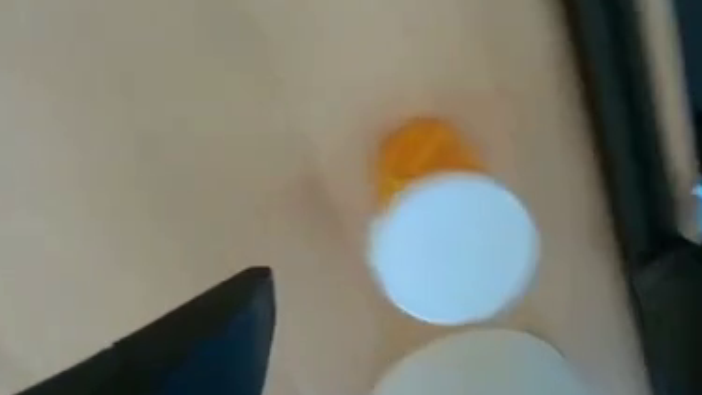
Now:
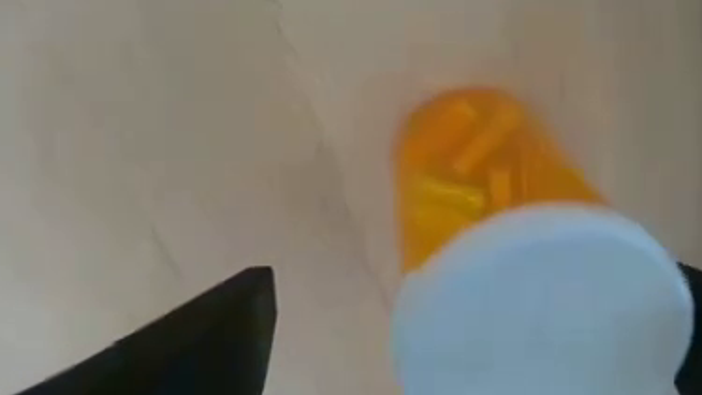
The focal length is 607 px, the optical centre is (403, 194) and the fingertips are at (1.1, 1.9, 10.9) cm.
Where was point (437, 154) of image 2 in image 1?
[399, 163]
